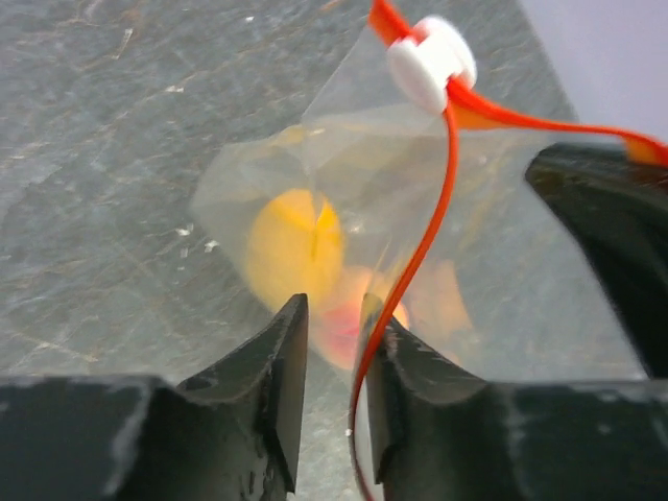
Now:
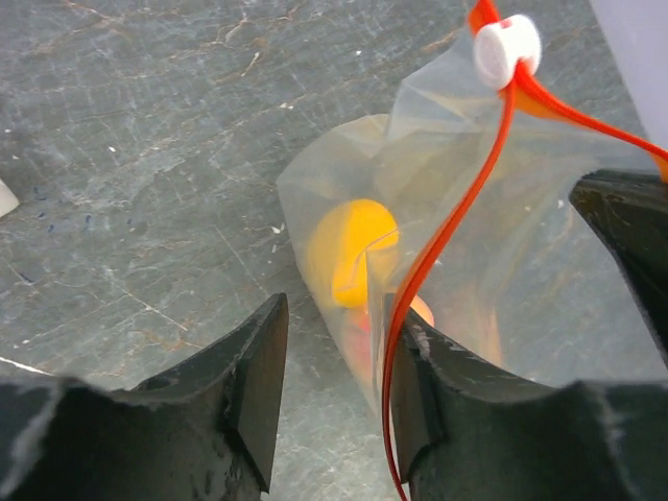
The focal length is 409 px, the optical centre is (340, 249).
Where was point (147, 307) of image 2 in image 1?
[43, 344]
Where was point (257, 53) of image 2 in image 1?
[129, 30]
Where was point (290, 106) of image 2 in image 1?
[179, 89]
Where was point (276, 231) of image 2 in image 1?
[184, 233]
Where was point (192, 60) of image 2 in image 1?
[48, 44]
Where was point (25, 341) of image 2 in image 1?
out of view
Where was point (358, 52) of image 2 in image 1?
[249, 18]
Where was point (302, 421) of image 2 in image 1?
hidden
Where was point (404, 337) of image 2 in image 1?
on the gripper
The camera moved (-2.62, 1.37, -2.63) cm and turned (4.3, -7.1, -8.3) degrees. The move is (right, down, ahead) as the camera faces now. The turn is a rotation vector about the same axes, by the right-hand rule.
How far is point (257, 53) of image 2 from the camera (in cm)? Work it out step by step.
Same point in image 1: (129, 30)
Lens distortion: small
Corrected for the turn = (129, 30) rotated by (-4.3, 7.1, 8.3) degrees = (224, 55)
Disparity in x = 224 - 257 = -33 px
Pixels from centre = 224 - 340 = -116 px
Depth = (focal length × move right - pixels from centre × move ahead) / disparity = (409 × (-2.62) - (-116) × (-2.63)) / (-33) = (-1071.58 - 305.08) / (-33) = -1376.66 / (-33) = 41.7 cm
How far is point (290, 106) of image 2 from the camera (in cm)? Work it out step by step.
Same point in image 1: (179, 89)
Lens distortion: small
Corrected for the turn = (179, 89) rotated by (-4.3, 7.1, 8.3) degrees = (259, 112)
Disparity in x = 259 - 290 = -31 px
Pixels from centre = 259 - 340 = -81 px
Depth = (focal length × move right - pixels from centre × move ahead) / disparity = (409 × (-2.62) - (-81) × (-2.63)) / (-31) = (-1071.58 - 213.03) / (-31) = -1284.61 / (-31) = 41.4 cm
